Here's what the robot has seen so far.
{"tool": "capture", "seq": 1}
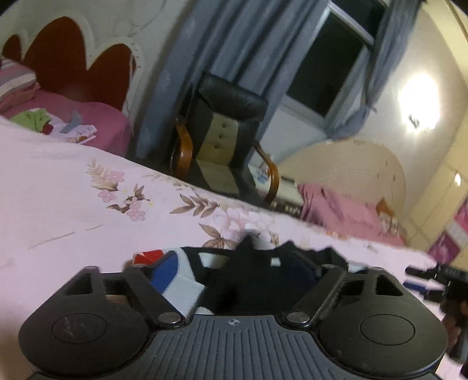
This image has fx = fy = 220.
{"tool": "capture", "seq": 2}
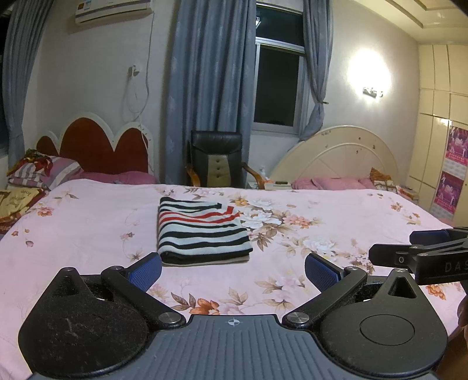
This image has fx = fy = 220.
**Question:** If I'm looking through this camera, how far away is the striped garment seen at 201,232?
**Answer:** Roughly 52.9 cm from the viewpoint.

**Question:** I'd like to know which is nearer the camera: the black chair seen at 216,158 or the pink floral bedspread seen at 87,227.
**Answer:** The pink floral bedspread sits closer.

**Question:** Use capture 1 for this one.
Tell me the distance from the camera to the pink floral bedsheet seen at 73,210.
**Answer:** Depth: 17.4 cm.

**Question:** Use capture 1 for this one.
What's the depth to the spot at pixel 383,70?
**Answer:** 119.9 cm, roughly.

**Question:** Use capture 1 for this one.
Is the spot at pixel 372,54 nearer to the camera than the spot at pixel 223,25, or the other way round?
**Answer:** The spot at pixel 223,25, by the look of it.

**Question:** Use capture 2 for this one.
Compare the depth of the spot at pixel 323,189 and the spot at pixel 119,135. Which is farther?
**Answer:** The spot at pixel 323,189, by depth.

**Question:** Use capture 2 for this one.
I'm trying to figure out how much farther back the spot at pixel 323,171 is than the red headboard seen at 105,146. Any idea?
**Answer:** Approximately 48.1 cm.

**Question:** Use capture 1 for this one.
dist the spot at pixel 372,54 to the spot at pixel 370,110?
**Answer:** Roughly 49.8 cm in a straight line.

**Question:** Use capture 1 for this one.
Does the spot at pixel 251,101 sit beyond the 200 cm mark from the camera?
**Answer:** No

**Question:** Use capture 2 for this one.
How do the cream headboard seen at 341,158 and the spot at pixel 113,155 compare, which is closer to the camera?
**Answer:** I'd say the spot at pixel 113,155.

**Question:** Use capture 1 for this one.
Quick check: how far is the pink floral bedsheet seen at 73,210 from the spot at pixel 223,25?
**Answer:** My estimate is 130.1 cm.

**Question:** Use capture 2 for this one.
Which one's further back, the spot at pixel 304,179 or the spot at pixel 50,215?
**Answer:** It's the spot at pixel 304,179.

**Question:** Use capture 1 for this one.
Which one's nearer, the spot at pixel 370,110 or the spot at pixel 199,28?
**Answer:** The spot at pixel 199,28 is nearer the lens.

